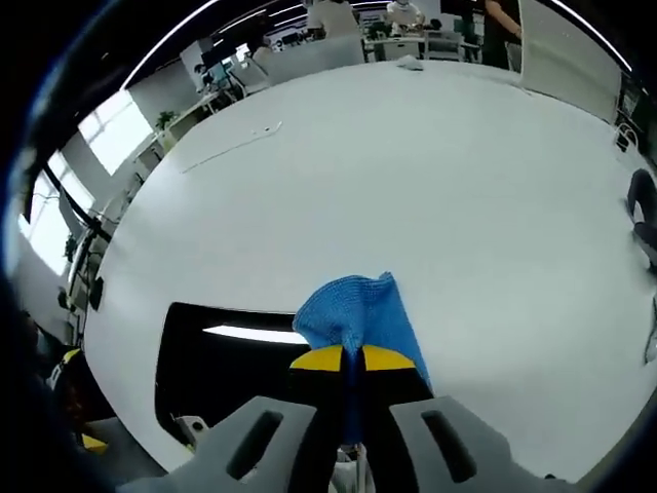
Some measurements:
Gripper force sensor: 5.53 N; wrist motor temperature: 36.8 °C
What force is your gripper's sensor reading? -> My gripper's force sensor is reading 5.53 N.
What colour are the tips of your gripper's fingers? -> The tips are yellow.
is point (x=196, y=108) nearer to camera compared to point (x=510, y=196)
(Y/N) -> N
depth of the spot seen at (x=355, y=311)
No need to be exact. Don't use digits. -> Eleven centimetres
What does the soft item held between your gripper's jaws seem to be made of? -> It seems to be made of woven fabric.
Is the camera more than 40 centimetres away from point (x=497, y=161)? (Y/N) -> N
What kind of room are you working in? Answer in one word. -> Office
